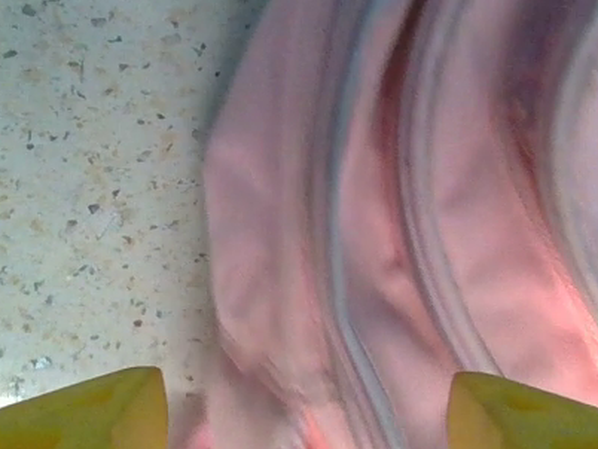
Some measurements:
1. how far away is the surface at (394, 246) from the camera in this shot
I need it in centimeters.
14.9 cm
2. In this picture, how far from the camera is the surface at (377, 308), in centimeters?
14.8 cm
3. Find the depth of the surface at (252, 382). I need it in centimeters.
16.2 cm
4. For this image, determine the depth of the surface at (214, 9). I need it in centimeters.
15.5 cm
5. Find the distance between the surface at (329, 140) and the camera. I need it in centimeters.
13.5 cm
6. Any idea how far the surface at (252, 382) is from the surface at (394, 246), in centimeters?
5.5 cm
7. The surface at (406, 14): less than 27 cm from camera? Write 1 for yes and 0 for no.
1
